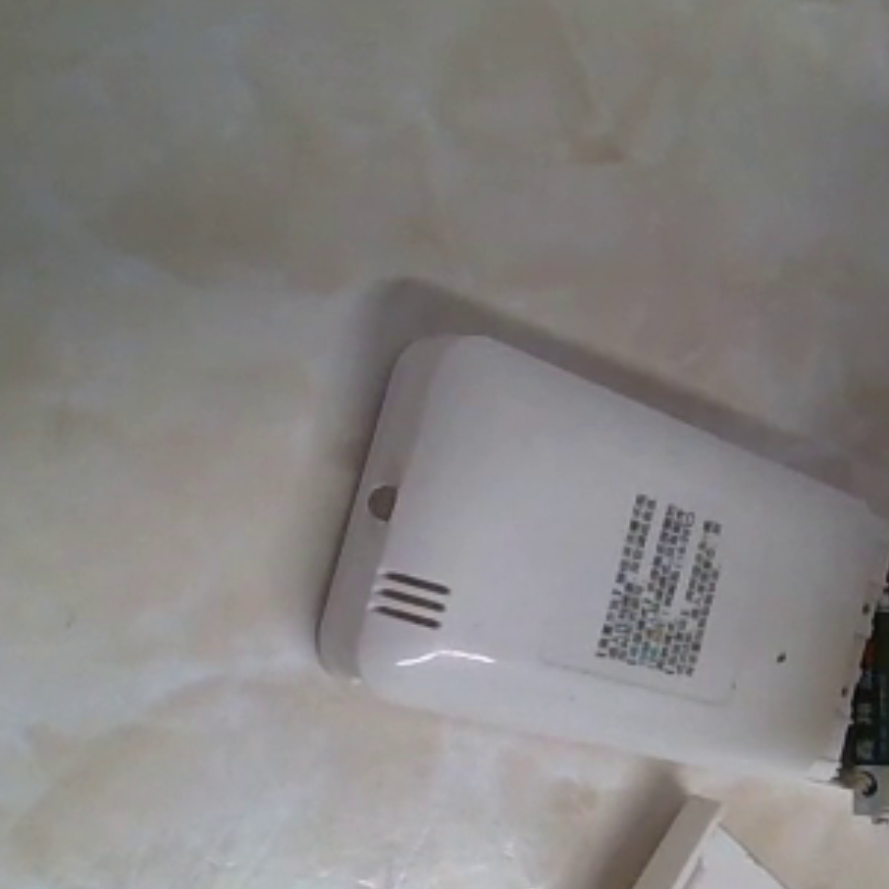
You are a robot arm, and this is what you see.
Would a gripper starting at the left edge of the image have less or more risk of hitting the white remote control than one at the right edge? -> Less
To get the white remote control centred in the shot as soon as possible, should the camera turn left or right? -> Right
